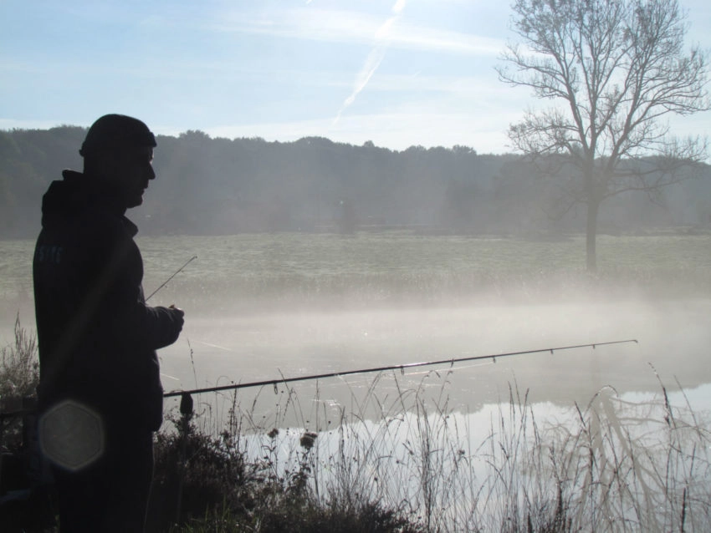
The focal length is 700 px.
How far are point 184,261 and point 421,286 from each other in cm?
913

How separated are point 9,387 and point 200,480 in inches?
109

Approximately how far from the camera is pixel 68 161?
92.1ft

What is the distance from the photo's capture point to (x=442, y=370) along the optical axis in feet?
30.9

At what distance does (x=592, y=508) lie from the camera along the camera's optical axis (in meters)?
4.47

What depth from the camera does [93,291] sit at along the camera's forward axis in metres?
2.64

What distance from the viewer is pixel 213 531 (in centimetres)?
392

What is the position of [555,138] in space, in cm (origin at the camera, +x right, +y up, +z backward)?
(582, 373, -2038)

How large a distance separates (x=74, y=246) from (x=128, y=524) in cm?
110

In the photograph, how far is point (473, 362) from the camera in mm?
10328

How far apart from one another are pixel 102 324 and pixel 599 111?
2015cm

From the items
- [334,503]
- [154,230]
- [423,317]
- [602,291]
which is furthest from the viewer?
[154,230]

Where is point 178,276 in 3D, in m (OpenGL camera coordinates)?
(-4.96, -0.29, -19.66)

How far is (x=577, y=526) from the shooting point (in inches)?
172

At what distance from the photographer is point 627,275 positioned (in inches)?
782

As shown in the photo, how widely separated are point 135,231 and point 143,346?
1.71 ft

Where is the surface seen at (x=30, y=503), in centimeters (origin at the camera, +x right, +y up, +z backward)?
(-195, -142, -421)

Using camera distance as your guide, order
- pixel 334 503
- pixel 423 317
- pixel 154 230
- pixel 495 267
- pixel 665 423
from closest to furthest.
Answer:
pixel 334 503
pixel 665 423
pixel 423 317
pixel 495 267
pixel 154 230

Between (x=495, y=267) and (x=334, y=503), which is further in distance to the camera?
(x=495, y=267)

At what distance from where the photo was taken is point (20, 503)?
4.20 metres

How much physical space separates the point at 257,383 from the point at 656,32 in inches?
711

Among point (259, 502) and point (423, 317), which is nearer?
point (259, 502)

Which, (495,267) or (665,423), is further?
(495,267)
